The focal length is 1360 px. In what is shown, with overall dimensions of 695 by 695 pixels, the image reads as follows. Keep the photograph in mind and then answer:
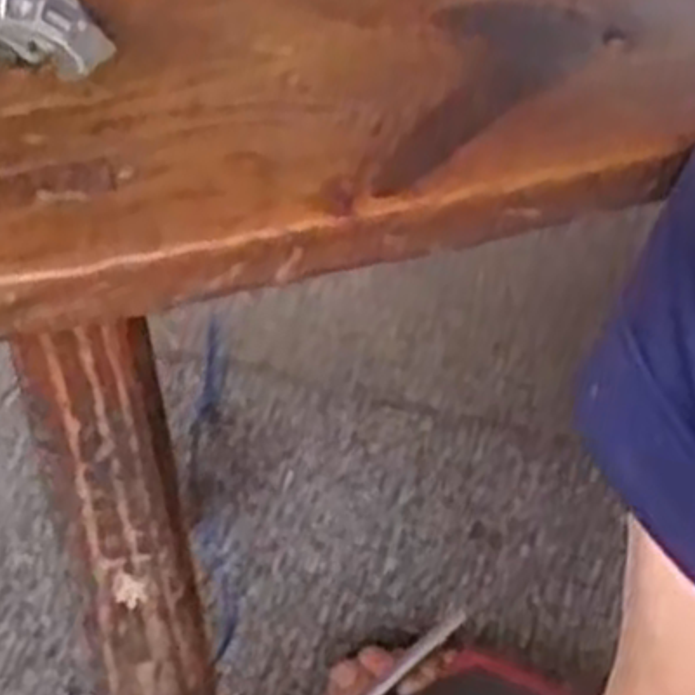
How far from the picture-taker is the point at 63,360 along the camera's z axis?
41.9 centimetres

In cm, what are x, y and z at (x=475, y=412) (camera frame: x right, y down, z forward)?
(8.2, 4.2, 87.7)

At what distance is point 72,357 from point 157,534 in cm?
10.3

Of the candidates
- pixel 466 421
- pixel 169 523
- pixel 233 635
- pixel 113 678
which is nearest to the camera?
pixel 169 523

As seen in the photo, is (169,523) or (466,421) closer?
(169,523)

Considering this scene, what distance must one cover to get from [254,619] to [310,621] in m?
0.03

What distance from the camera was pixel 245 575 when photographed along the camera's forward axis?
2.567 ft

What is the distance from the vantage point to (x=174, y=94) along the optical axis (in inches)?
16.97

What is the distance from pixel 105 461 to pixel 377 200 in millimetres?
132

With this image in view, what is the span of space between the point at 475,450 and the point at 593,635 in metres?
0.14

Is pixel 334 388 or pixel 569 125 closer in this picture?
pixel 569 125

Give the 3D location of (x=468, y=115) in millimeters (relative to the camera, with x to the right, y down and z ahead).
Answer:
(38, -72, 422)

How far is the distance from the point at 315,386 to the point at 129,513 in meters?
0.41

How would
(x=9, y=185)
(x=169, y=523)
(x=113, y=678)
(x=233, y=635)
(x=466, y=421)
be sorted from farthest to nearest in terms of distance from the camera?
(x=466, y=421) → (x=233, y=635) → (x=113, y=678) → (x=169, y=523) → (x=9, y=185)

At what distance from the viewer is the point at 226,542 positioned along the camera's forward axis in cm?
80.0

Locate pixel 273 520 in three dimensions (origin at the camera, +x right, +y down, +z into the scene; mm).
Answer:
(-44, 102, 810)

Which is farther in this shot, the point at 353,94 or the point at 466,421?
the point at 466,421

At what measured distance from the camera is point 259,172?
40.4 centimetres

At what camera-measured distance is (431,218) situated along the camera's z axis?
40.6 cm

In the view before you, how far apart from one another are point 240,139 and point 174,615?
0.21 m

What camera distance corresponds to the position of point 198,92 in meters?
0.43

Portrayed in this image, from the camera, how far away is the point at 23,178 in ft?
1.32

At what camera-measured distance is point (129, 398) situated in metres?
0.44
